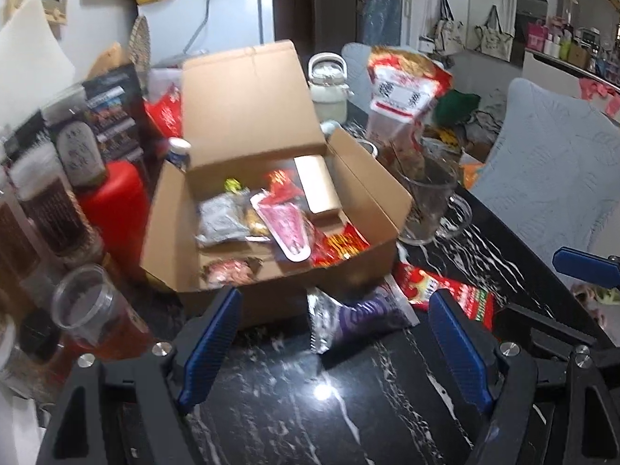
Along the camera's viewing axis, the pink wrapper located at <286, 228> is 36 cm out.
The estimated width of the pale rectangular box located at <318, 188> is 4 cm.
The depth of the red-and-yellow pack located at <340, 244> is 36 cm.
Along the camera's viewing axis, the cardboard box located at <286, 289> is 27 cm out.
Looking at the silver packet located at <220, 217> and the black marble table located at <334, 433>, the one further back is the silver packet.
